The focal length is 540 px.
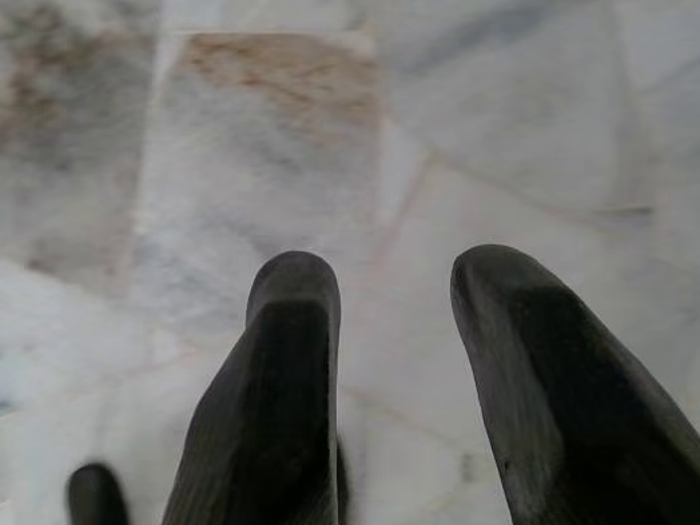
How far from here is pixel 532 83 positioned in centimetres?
77.9

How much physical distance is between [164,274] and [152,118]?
214mm

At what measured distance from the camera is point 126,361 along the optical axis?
67.6cm

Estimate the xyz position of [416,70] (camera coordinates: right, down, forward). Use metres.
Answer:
(0.088, -0.258, 0.722)

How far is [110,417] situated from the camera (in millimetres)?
669

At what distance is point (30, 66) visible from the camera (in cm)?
75.2

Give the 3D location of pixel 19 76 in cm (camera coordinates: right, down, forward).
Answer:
(-47.9, -26.9, 75.0)

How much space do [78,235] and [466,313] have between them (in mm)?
712

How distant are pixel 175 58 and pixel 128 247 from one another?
10.57 inches

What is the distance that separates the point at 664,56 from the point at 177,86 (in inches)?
29.37

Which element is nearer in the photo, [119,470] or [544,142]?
[119,470]

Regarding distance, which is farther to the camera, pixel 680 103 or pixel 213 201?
pixel 680 103

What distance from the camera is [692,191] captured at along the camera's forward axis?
83.7 cm

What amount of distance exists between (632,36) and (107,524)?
101.3 centimetres

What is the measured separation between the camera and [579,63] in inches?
32.35

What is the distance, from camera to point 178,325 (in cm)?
67.9

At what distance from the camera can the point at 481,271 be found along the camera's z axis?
0.092 meters

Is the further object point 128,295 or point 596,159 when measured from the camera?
point 596,159

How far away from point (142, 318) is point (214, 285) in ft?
0.337

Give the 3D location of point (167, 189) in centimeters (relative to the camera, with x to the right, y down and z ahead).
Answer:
(-24.0, -9.6, 69.8)

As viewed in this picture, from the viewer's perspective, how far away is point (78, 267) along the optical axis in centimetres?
69.0
